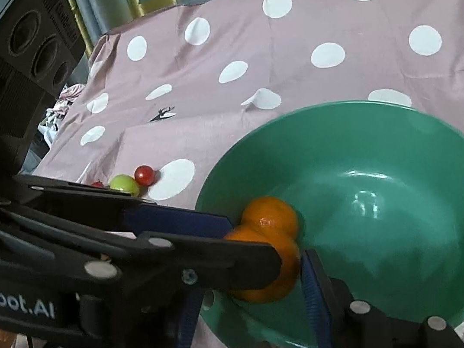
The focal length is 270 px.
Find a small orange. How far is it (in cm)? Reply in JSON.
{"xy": [267, 212], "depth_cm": 20.2}
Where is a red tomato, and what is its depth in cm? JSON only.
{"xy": [145, 175], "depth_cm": 32.4}
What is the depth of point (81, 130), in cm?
56.1
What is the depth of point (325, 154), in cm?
24.5
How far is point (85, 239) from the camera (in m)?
0.06
